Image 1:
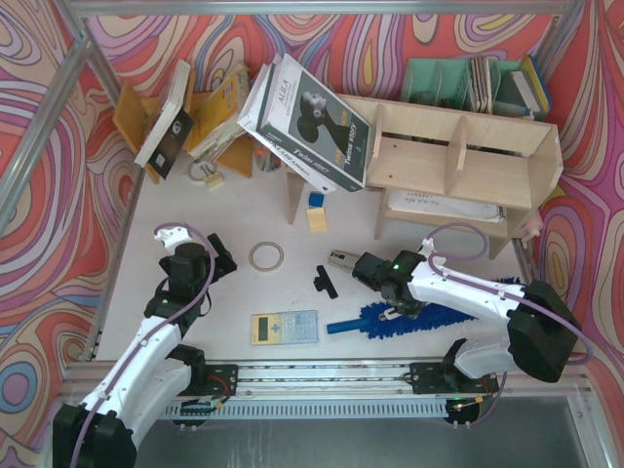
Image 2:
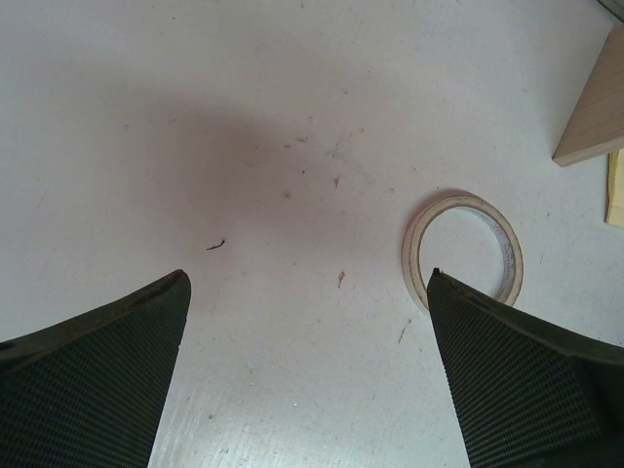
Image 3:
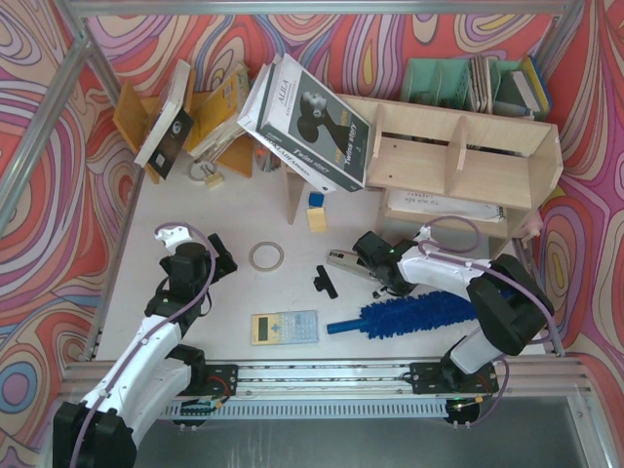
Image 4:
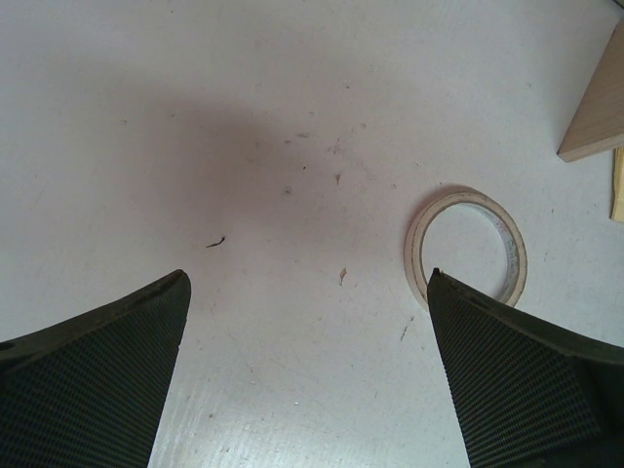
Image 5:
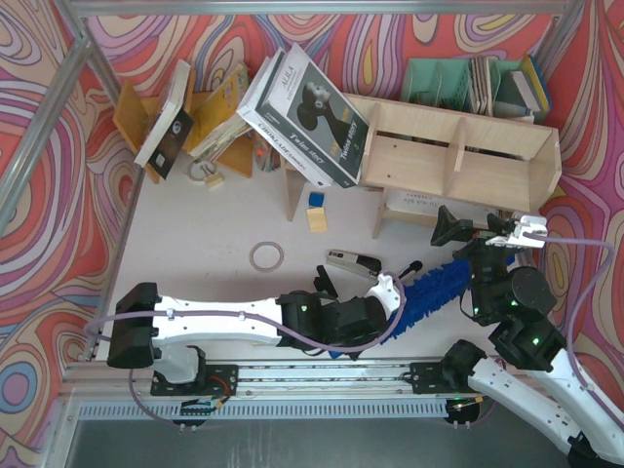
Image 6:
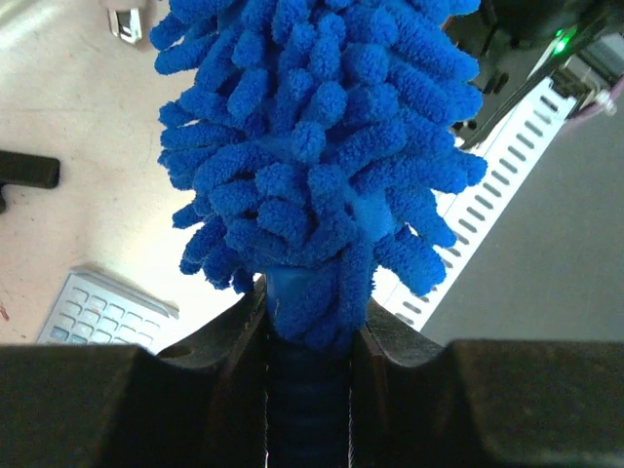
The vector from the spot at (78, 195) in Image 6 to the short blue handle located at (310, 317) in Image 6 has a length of 23.3 centimeters.
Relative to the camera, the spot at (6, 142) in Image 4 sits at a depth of 20.1 centimeters.
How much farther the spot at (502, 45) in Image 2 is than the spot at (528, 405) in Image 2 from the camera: 22.0 centimeters.
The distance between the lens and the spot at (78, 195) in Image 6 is 26.0 centimeters.
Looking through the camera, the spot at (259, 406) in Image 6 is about 9.0 centimeters away.
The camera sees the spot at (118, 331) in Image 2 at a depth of 9.4 centimeters.
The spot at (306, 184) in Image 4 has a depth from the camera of 24.2 centimeters.
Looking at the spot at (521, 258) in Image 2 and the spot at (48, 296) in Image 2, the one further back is the spot at (521, 258) in Image 2.
